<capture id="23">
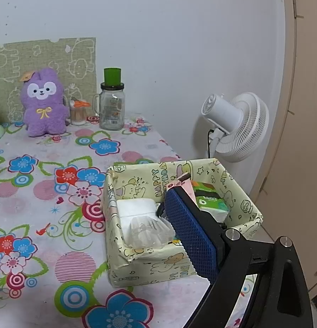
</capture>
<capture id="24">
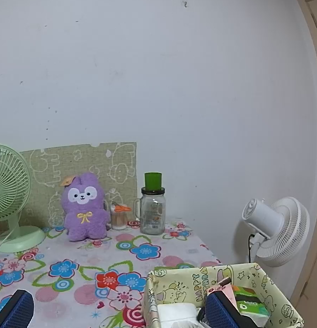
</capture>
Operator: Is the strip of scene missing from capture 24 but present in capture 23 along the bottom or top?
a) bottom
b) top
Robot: a) bottom
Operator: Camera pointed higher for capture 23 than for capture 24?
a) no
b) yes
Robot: a) no
